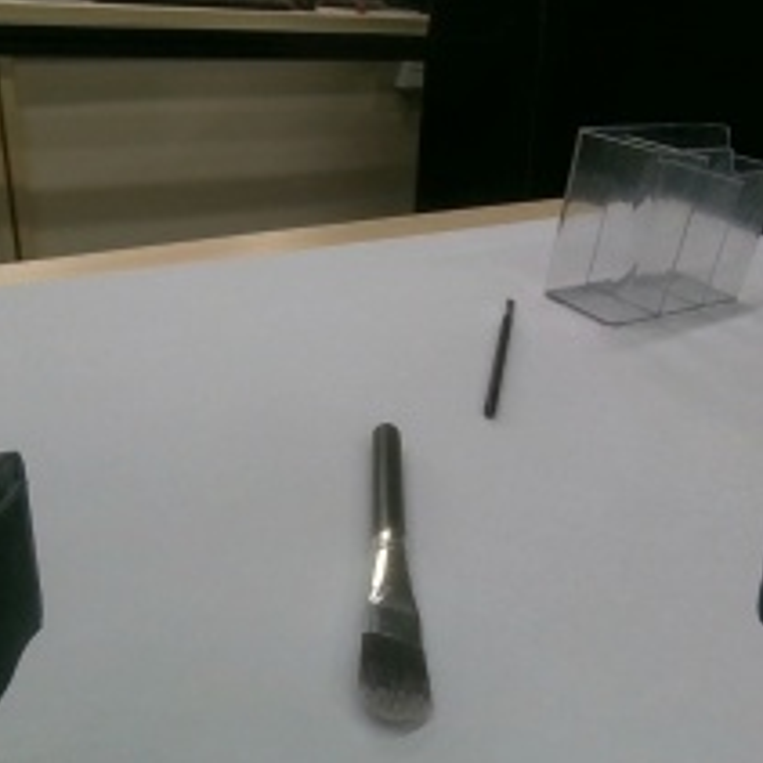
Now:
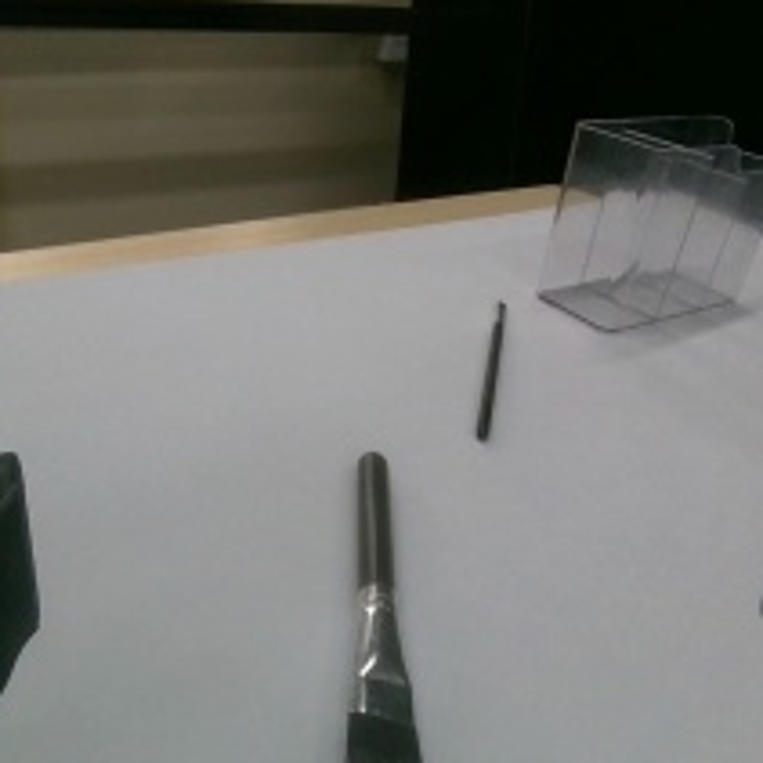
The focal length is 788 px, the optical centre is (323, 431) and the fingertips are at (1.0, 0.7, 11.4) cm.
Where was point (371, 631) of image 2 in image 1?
[383, 570]
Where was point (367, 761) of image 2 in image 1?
[378, 671]
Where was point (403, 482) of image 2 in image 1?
[414, 453]
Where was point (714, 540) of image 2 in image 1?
[711, 506]
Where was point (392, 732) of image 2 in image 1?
[401, 651]
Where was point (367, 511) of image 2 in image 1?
[379, 473]
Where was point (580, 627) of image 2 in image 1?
[579, 576]
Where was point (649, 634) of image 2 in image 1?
[646, 584]
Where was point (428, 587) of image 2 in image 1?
[438, 542]
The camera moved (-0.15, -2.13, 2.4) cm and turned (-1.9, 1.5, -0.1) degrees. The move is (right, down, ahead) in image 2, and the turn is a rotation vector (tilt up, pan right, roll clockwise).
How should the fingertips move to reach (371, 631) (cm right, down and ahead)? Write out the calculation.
In image 1: (383, 570)
Lens distortion: small
With the camera's turn undone = (383, 570) rotated by (1.9, -1.5, 0.1) degrees = (362, 543)
Parallax in y = 543 - 631 = -88 px
Pixels from centre = 543 - 431 = 112 px
Depth = (focal length × move down - pixels from centre × move ahead) / parallax = (788 × (-2.13) - 112 × 2.4) / (-88) = (-1678.44 - 268.8) / (-88) = -1947.24 / (-88) = 22.1 cm
Right of the camera = (x - centre x) × depth / focal length = (371 - 323) × 22.1 / 788 = 1.3 cm
Down from the camera = (y - centre y) × depth / focal length = (631 - 431) × 22.1 / 788 = 5.6 cm
Offset = (right, down, depth) - fingertips = (1.3, 5.6, 22.1) - (1.0, 0.7, 11.4) = (0.3, 4.9, 10.7) cm
Would closing now pinch that exact spot? no
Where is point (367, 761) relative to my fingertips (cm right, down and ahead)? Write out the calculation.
In image 1: (378, 671)
Lens distortion: small
With the camera's turn undone = (378, 671) rotated by (1.9, -1.5, 0.1) degrees = (356, 642)
Parallax in y = 642 - 761 = -119 px
Pixels from centre = 642 - 431 = 211 px
Depth = (focal length × move down - pixels from centre × move ahead) / parallax = (788 × (-2.13) - 211 × 2.4) / (-119) = (-1678.44 - 506.4) / (-119) = -2184.84 / (-119) = 18.4 cm
Right of the camera = (x - centre x) × depth / focal length = (367 - 323) × 18.4 / 788 = 1.0 cm
Down from the camera = (y - centre y) × depth / focal length = (761 - 431) × 18.4 / 788 = 7.7 cm
Offset = (right, down, depth) - fingertips = (1.0, 7.7, 18.4) - (1.0, 0.7, 11.4) = (0.0, 7.0, 7.0) cm
Would closing now pinch that exact spot? no
